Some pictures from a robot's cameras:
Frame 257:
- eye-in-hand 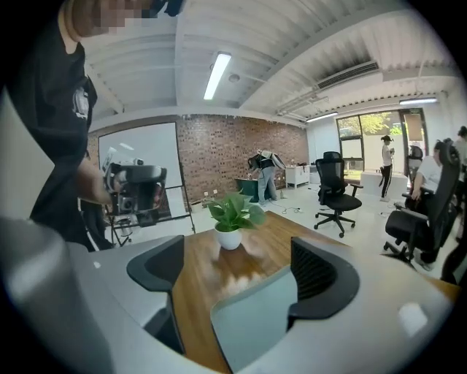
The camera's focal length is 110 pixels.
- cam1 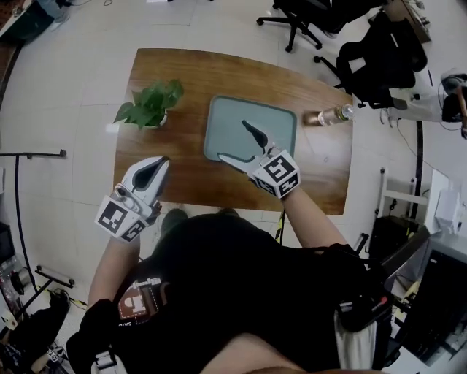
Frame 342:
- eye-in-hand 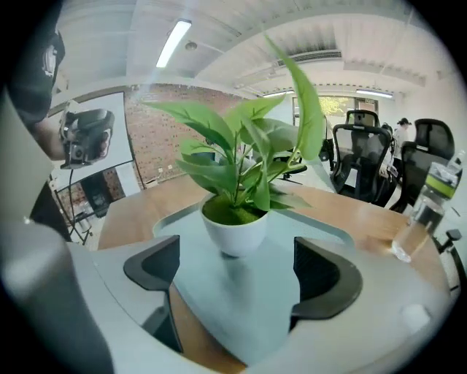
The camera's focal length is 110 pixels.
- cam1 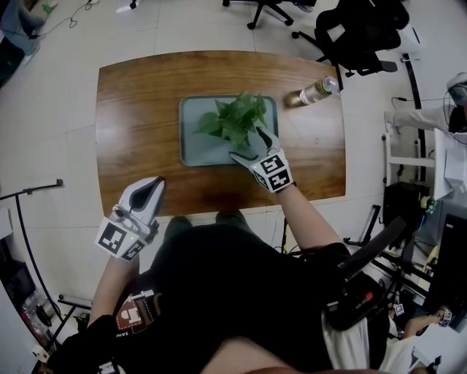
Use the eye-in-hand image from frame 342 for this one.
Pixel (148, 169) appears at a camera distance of two hundred nineteen centimetres.
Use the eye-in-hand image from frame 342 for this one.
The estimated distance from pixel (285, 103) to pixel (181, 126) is four hundred thirty-nine centimetres.
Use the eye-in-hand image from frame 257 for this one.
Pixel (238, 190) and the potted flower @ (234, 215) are two hundred eighty-six centimetres apart.
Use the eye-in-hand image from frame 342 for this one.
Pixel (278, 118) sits four hundred thirty-five centimetres from the camera.
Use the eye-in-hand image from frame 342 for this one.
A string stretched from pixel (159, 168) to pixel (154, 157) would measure twenty-nine centimetres.
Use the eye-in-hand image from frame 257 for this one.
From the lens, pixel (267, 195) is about two hundred eighty-one centimetres away.
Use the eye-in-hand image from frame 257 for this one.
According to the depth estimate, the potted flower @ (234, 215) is thirty-four centimetres from the camera.
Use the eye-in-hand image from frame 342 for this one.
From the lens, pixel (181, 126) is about two hundred fifty centimetres away.
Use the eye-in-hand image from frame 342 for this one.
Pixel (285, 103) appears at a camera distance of three hundred ninety-four centimetres.
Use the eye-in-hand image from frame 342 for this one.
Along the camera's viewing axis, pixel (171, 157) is two hundred fifty-three centimetres out.
